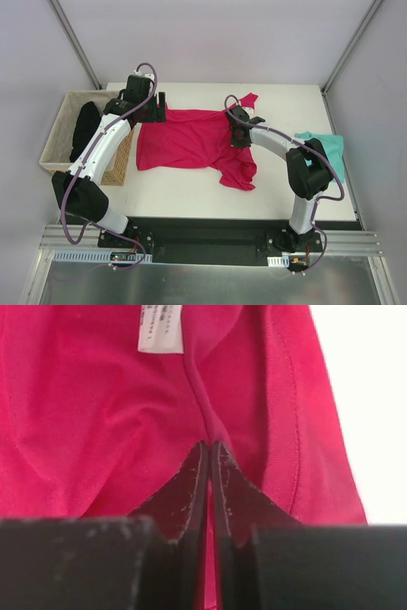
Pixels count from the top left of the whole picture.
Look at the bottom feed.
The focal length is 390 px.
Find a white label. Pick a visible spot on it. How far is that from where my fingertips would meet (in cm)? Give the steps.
Where the fingertips would meet: pixel (209, 451), depth ≈ 14.9 cm
White label: pixel (163, 307), depth ≈ 15.7 cm
Ahead = object depth - fingertip depth = 15.7 - 14.9 = 0.8 cm
Right of the fingertips ≈ -1.9 cm
Down from the fingertips ≈ -5.7 cm
Distance = √(ahead² + right² + down²) = √(0.8² + (-1.9)² + (-5.7)²) = 6.1 cm
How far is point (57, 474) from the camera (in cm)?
17.6
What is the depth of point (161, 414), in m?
0.179
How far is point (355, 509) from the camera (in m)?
0.195
